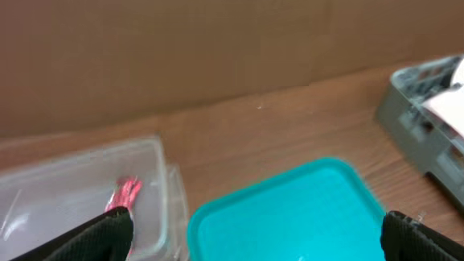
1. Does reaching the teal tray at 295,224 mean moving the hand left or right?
Right, no doubt.
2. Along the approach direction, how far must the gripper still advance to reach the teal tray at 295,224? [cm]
Something like 24.0 cm.
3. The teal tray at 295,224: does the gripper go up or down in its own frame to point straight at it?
It's down.
